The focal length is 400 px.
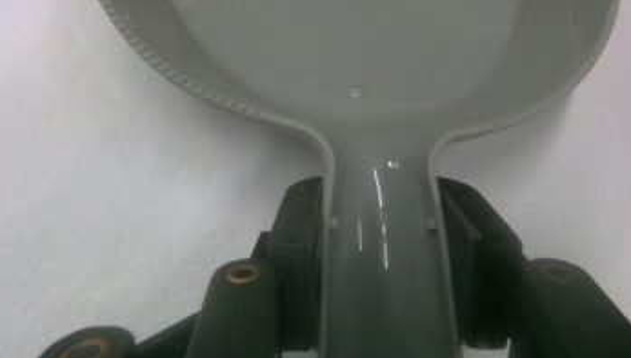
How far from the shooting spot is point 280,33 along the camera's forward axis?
0.137 m

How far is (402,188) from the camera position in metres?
0.084

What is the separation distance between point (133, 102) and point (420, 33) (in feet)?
0.345

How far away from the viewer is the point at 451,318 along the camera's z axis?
0.073 m

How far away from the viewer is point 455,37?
0.484 feet

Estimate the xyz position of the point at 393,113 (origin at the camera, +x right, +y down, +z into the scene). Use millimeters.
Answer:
(26, -21, 127)

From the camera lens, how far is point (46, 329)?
11.0 centimetres

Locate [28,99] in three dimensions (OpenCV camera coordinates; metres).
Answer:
(-0.093, -0.026, 0.133)

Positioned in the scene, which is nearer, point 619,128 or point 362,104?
point 362,104

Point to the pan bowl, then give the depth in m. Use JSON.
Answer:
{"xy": [355, 31], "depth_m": 0.142}

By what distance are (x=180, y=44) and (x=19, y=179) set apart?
2.57 inches

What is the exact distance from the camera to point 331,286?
0.077m

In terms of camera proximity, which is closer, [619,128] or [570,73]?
[570,73]

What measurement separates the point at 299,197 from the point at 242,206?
41 mm

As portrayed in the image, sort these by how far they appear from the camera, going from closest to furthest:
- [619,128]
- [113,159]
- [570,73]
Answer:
[570,73], [113,159], [619,128]

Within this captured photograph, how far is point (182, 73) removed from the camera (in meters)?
0.093

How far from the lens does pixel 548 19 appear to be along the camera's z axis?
0.141m

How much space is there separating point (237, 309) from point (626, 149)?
16.1cm
